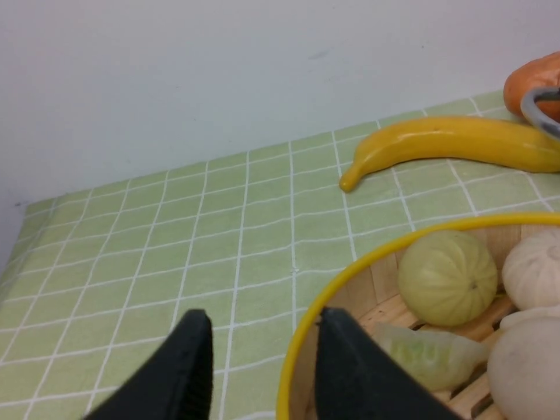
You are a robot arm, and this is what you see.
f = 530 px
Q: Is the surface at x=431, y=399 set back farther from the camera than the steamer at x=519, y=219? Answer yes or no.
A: no
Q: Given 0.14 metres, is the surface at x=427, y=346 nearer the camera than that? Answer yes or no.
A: no
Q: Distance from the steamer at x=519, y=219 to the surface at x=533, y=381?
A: about 125 millimetres
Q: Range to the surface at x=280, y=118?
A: about 560 millimetres
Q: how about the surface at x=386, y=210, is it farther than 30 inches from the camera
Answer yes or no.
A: no
